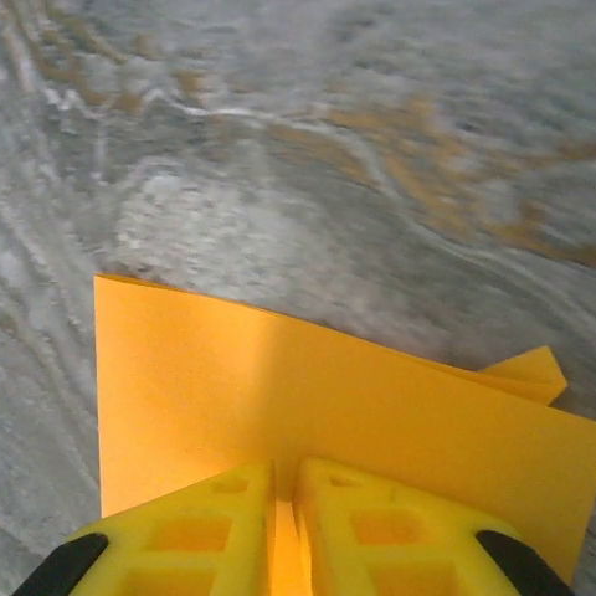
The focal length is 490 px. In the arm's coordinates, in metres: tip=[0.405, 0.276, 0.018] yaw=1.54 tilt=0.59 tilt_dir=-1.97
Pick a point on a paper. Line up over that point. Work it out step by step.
Paper: at (214, 385)
Where the gripper would land: (293, 482)
Offset right in the picture: about -0.018 m
Offset up in the picture: about 0.017 m
Picture right, in the arm's axes = (cos(yaw), sin(yaw)) = (cos(1.54), sin(1.54)) = (0.031, 1.000)
Picture up, in the arm's axes = (-sin(yaw), cos(yaw)) = (-1.000, 0.031)
Move = offset right * picture right + offset up * picture up = -0.018 * (0.031, 1.000) + 0.017 * (-1.000, 0.031) = (-0.018, -0.017) m
Goal = tip + move = (0.405, 0.276) + (-0.018, -0.017) = (0.387, 0.259) m
Distance to move = sqrt((-0.018)^2 + (-0.017)^2) = 0.025 m
Lined up to begin with (within 0.02 m)? 0.025 >= 0.02, so no
